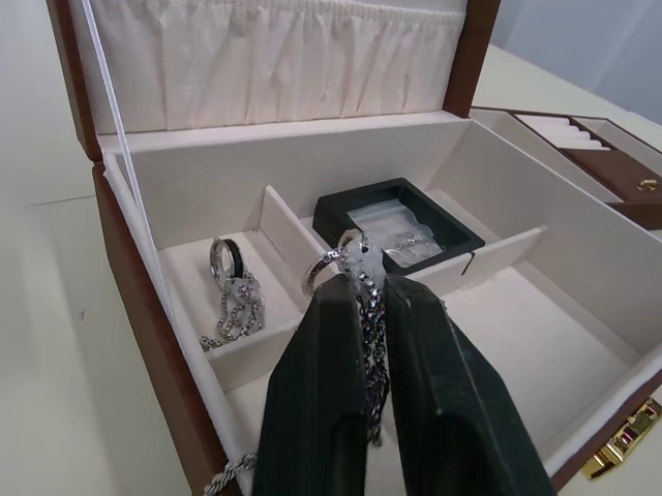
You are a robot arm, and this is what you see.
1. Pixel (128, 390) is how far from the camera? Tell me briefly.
14.6 centimetres or so.
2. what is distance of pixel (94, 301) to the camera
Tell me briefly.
17.5 centimetres, roughly.
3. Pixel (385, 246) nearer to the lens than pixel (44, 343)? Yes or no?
no
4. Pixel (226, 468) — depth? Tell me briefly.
The depth is 8.5 centimetres.
